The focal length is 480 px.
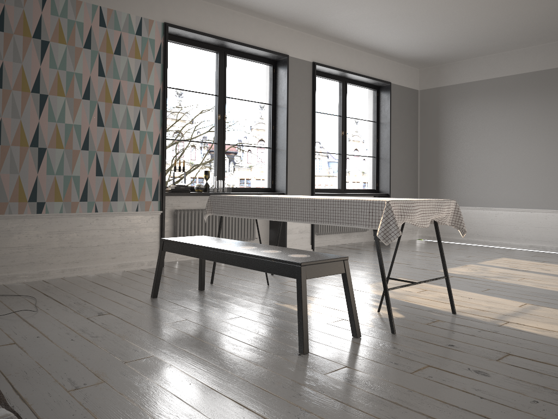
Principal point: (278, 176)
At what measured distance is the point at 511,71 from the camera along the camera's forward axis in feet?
24.1

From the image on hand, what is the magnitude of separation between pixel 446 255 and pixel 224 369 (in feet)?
15.8

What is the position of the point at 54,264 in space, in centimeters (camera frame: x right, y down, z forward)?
(-207, 81, 443)

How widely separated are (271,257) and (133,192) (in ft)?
8.77

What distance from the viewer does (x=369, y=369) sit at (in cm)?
228

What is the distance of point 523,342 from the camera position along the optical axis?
2.70 meters

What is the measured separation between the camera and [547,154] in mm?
6950

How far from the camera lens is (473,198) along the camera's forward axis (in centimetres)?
775

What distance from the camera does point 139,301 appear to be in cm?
355

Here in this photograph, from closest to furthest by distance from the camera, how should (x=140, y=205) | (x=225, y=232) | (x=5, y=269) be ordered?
1. (x=5, y=269)
2. (x=140, y=205)
3. (x=225, y=232)

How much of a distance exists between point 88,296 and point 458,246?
18.2 ft

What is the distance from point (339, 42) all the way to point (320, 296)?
441 centimetres

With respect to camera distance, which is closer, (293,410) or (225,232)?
(293,410)

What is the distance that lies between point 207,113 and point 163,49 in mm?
37686

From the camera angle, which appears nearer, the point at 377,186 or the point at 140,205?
the point at 140,205

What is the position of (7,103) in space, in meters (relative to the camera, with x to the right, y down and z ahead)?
(-2.36, -0.63, 4.20)

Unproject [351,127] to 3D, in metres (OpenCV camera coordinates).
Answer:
(8.29, -5.57, 55.33)

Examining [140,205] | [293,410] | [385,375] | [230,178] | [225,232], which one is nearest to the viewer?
[293,410]

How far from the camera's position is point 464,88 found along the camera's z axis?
312 inches

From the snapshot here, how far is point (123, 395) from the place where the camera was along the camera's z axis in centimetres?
196

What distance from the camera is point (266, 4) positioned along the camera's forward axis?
5627mm

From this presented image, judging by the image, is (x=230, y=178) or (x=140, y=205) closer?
(x=140, y=205)

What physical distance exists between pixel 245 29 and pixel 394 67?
3.16 meters
